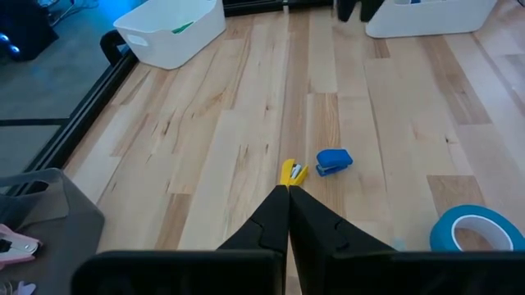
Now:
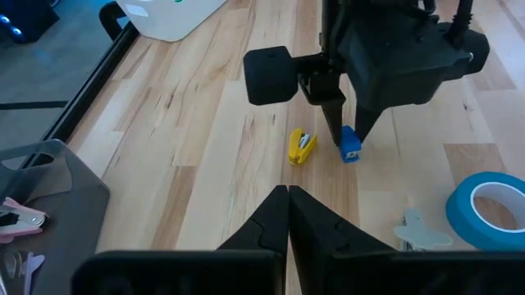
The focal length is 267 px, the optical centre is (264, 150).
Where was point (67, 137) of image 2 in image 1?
[63, 162]
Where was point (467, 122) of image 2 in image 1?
[448, 155]
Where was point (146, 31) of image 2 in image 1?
[145, 58]
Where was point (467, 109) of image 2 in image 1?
[448, 142]
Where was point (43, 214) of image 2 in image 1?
[37, 241]
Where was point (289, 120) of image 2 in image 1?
[282, 151]
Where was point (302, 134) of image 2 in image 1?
[294, 165]
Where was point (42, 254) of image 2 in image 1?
[33, 283]
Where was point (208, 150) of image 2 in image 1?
[203, 178]
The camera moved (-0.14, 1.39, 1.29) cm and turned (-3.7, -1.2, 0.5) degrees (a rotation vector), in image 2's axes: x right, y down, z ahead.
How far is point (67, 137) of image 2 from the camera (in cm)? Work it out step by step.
Same point in image 1: (63, 162)
Lens distortion: small
Without the rotation = (63, 162) rotated by (3.7, 1.2, -0.5) degrees = (72, 146)
Shift in y = 146 - 137 = 9 px, too small to triangulate
Estimated depth ≈ 39.0 cm
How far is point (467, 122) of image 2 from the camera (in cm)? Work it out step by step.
Same point in image 1: (448, 155)
Lens distortion: small
Without the rotation = (448, 155) rotated by (3.7, 1.2, -0.5) degrees = (457, 136)
Shift in y = 136 - 122 = 14 px
Pixels from centre = 136 - 150 = -14 px
Depth = (focal length * move down - pixels from centre * move ahead) / shift = (267 * 1.39 - (-14) * 1.29) / 14 = (371.13 - (-18.06)) / 14 = 389.19 / 14 = 27.8 cm
